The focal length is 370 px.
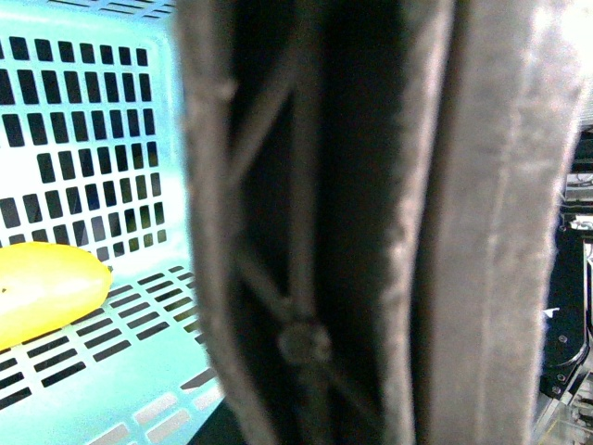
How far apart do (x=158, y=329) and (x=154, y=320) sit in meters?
0.01

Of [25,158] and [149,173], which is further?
[149,173]

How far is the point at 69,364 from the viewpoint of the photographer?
241 mm

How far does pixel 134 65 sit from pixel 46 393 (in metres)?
0.24

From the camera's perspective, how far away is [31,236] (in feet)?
0.87

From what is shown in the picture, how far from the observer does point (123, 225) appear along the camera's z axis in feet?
1.04

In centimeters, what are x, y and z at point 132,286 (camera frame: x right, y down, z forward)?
(-14.2, 5.1, 31.9)

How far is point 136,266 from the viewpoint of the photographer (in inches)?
13.18

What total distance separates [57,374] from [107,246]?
0.11m

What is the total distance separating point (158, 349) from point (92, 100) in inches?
7.39

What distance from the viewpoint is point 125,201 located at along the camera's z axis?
31.2 cm

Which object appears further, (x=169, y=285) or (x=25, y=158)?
(x=169, y=285)

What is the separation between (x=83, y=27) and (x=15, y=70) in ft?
0.18

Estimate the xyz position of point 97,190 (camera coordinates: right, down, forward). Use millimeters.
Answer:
(-157, -29, 292)

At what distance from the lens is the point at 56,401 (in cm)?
21.8

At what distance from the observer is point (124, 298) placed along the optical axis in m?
0.30

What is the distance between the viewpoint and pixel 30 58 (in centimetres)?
23.6

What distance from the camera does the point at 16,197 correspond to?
0.25 meters

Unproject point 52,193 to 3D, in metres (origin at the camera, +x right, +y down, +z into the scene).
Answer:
(-0.178, -0.025, 0.268)

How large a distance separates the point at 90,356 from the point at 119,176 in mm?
140
